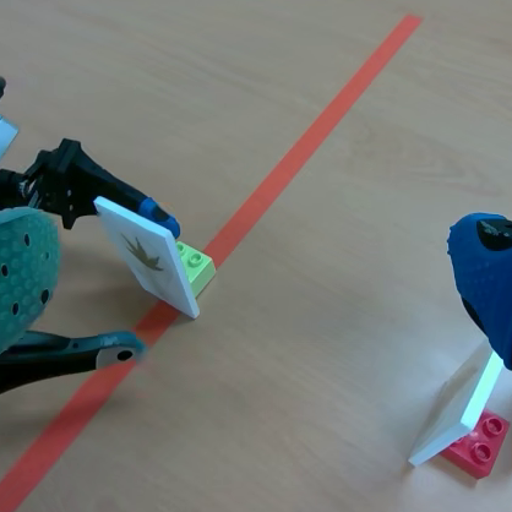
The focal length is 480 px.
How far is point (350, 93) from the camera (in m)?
0.46
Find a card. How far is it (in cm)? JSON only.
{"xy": [147, 246], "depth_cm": 28.4}
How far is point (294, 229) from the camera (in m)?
0.38
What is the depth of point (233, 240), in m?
0.37
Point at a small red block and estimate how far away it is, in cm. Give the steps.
Location: (473, 453)
Opposite edges: (461, 469), (496, 416)
Size in the image = √((496 − 461)² + (469 − 416)²) = 64 px
Physical size ≈ 3.6 cm
Depth = focal length × physical size / size in the image = 480 × 3.6 / 64 = 27.0 cm
